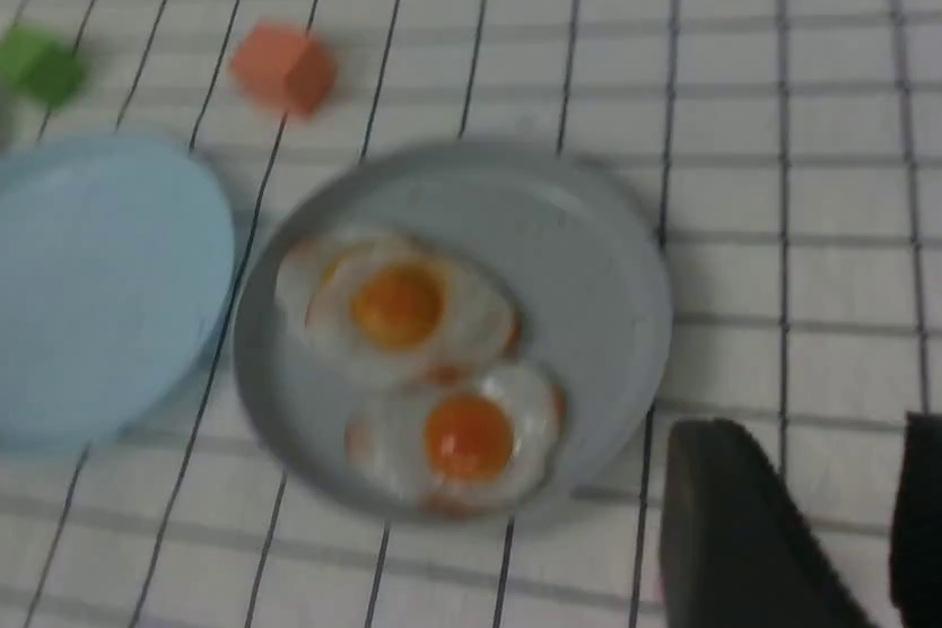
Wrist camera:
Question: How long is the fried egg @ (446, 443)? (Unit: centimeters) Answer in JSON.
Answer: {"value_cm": 9}

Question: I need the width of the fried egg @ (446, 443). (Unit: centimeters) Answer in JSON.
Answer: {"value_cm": 5}

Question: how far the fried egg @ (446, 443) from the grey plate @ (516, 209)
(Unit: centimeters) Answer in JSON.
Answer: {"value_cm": 11}

